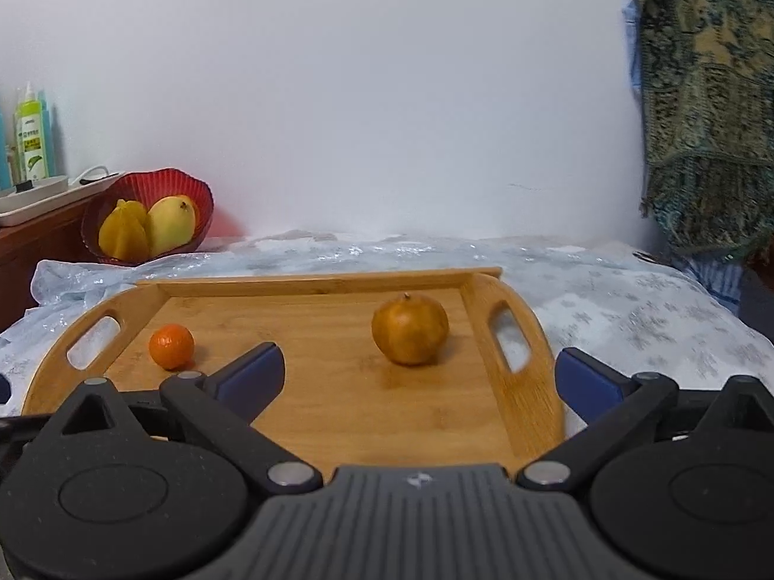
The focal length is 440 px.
hey, quick one: which side does the red bowl at <150, 219> need to scoot toward to be centred horizontally in the picture?

right

To get the red bowl at <150, 219> over to the patterned cloth at <751, 72>, would it have to go right or left in the image?

right

hey, quick one: if someone slid the wooden tray at <332, 414> over to the red bowl at <150, 219>, would it be getting closer to the camera or farther from it?

farther

The patterned cloth at <751, 72> is the goal: which vertical direction on screen gets the red bowl at <150, 219> there?

up

Which direction in the image, down or up, should the red bowl at <150, 219> be moved toward the small orange at <171, 346>?

down

